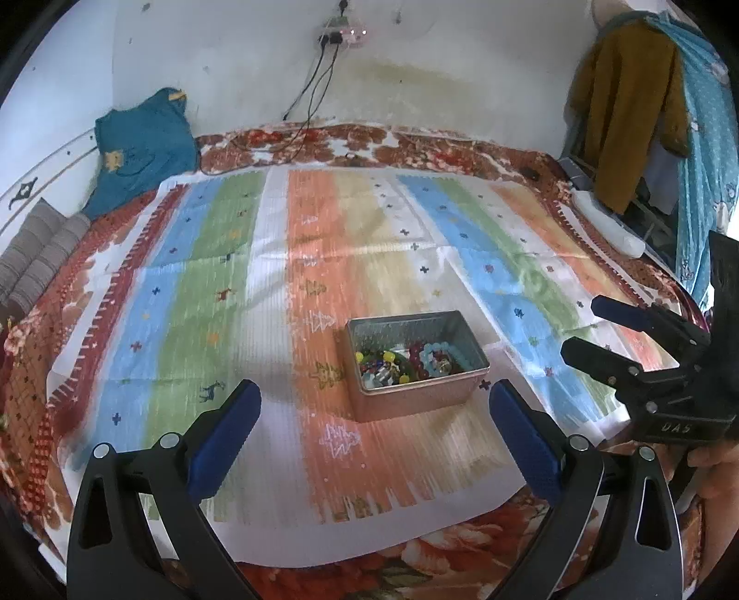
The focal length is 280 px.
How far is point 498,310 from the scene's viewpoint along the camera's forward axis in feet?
1.421

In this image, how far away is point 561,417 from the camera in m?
0.299

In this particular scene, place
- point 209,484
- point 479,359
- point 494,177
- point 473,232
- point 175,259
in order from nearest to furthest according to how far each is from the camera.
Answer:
point 209,484 → point 479,359 → point 175,259 → point 473,232 → point 494,177

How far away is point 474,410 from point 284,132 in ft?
3.433

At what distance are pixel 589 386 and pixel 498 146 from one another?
1.120 meters

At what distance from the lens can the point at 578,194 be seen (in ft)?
2.943

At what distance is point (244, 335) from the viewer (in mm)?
332

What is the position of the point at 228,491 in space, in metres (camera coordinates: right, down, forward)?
(-0.134, 0.172, 0.193)

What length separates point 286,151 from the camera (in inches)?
31.25

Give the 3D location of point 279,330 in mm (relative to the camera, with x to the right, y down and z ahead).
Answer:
(-120, 33, 346)

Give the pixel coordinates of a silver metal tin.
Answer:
(416, 403)

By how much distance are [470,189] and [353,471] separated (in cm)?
83.1

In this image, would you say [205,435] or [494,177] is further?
[494,177]

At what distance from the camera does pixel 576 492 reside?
45 millimetres

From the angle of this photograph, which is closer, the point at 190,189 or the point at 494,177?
the point at 190,189

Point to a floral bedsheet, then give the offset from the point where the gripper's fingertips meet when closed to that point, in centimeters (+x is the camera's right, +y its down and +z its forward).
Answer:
[416, 148], offset (15.2, -60.1, 78.1)

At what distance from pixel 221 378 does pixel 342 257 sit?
28.0 centimetres

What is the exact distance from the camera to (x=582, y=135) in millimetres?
922

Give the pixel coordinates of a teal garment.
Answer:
(139,148)

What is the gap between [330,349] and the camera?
344 mm

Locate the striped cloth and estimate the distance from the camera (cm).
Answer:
(324,231), 52.2 cm
